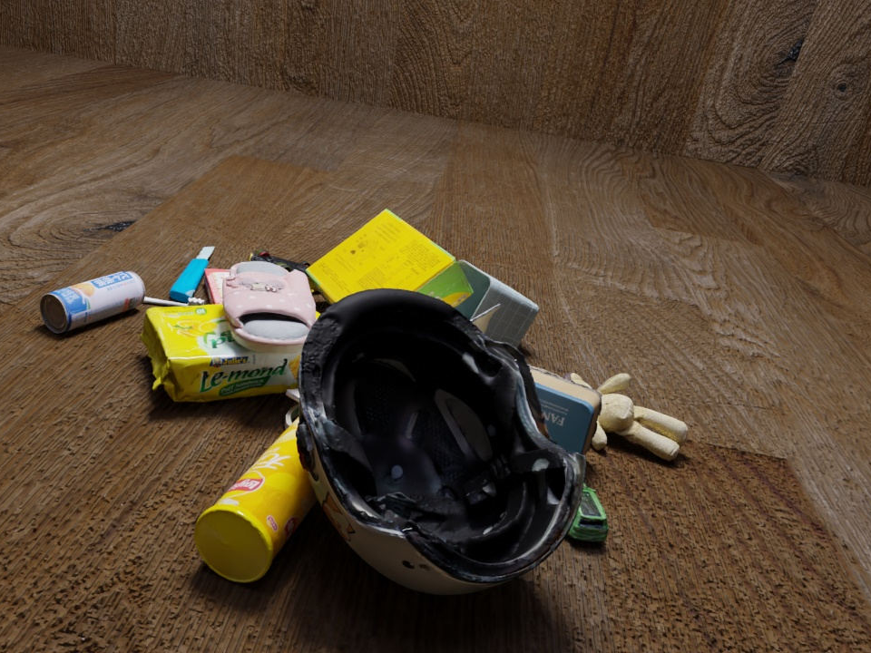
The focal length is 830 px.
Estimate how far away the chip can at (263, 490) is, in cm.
77.0
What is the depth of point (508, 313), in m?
1.12
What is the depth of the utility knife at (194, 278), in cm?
128.4
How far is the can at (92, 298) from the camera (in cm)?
109.6
